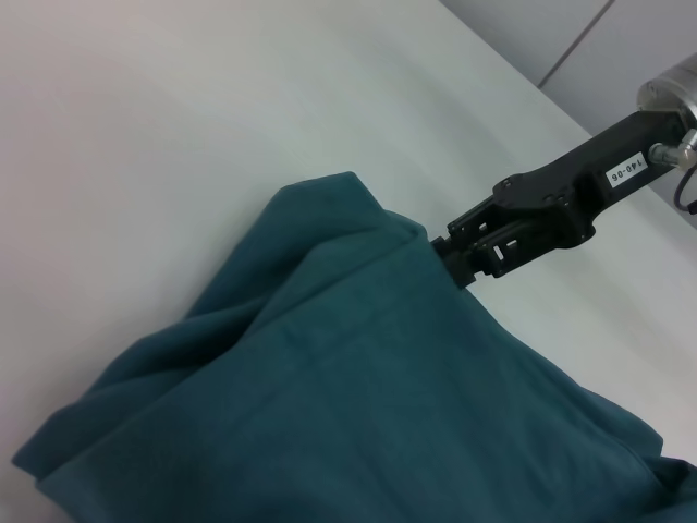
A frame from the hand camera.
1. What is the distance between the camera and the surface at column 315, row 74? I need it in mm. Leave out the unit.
520
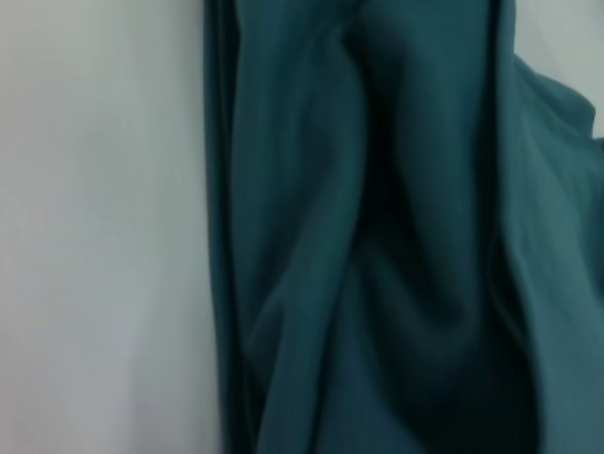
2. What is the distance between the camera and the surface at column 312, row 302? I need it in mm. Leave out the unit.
198
